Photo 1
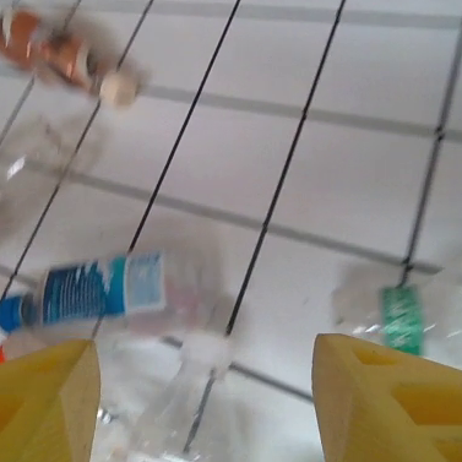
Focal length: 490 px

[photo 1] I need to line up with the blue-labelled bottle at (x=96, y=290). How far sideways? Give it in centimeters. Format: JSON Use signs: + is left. {"left_cm": 6.7}
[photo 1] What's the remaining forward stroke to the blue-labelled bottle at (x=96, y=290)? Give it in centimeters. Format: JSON {"value_cm": 18.6}
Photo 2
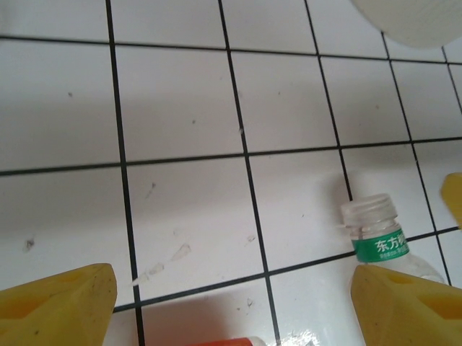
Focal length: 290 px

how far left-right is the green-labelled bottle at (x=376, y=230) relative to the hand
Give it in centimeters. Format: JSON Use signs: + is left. {"left_cm": -11.3}
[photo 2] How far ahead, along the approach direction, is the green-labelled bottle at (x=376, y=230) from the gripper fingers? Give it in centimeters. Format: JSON {"value_cm": 11.1}
